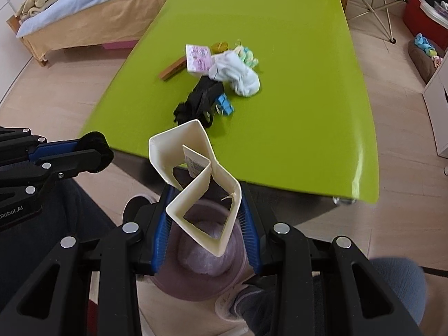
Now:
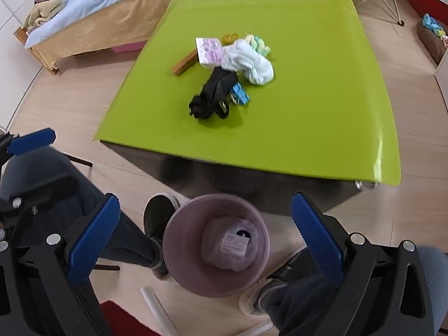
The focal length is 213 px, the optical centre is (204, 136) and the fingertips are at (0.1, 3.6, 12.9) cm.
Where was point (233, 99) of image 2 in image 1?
[217, 109]
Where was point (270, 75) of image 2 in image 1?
[256, 87]
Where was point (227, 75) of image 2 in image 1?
[213, 85]
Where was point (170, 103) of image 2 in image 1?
[154, 108]
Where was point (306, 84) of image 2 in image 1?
[292, 98]
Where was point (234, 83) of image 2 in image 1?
[219, 94]
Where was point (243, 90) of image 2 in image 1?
[228, 101]
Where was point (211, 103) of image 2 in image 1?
[195, 112]
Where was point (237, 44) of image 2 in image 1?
[226, 55]
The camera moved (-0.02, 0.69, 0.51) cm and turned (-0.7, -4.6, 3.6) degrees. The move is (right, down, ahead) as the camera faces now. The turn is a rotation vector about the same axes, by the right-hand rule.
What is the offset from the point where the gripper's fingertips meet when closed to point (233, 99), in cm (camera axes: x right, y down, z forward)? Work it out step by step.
In image 1: (217, 109)
Lens distortion: small
Without the rotation = (217, 109) rotated by (0.7, 4.6, -3.6) degrees = (232, 105)
Disparity in y = 105 - 99 = 6 px, too small to triangulate
Depth by eye ≈ 27.3 cm
Right of the camera ≈ 3.8 cm
Down from the camera ≈ -4.9 cm
Offset = (right, down, depth) - fingertips = (3.8, -4.9, 27.3) - (0.1, 3.6, 12.9) = (3.7, -8.5, 14.4) cm
Between the fingers? no
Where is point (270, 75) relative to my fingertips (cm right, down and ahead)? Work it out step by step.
In image 1: (256, 87)
Lens distortion: small
Without the rotation = (256, 87) rotated by (0.7, 4.6, -3.6) degrees = (271, 79)
Disparity in y = 79 - 75 = 4 px, too small to triangulate
Depth by eye ≈ 27.0 cm
Right of the camera ≈ 9.0 cm
Down from the camera ≈ -8.2 cm
Offset = (right, down, depth) - fingertips = (9.0, -8.2, 27.0) - (0.1, 3.6, 12.9) = (8.9, -11.8, 14.1) cm
Between the fingers? no
